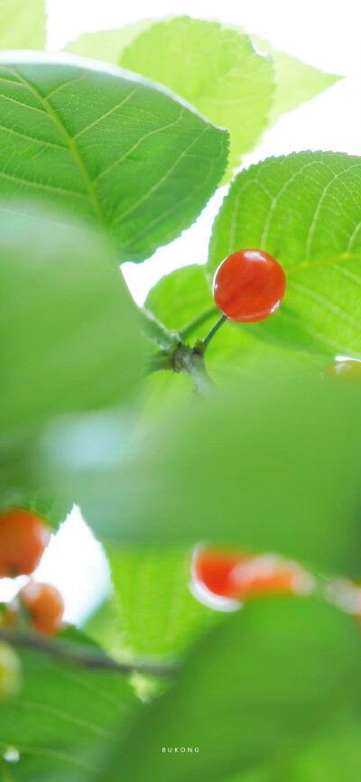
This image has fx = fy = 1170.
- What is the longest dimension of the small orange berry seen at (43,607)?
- 1.1 centimetres
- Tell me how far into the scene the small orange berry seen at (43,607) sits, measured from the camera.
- 22.9 centimetres
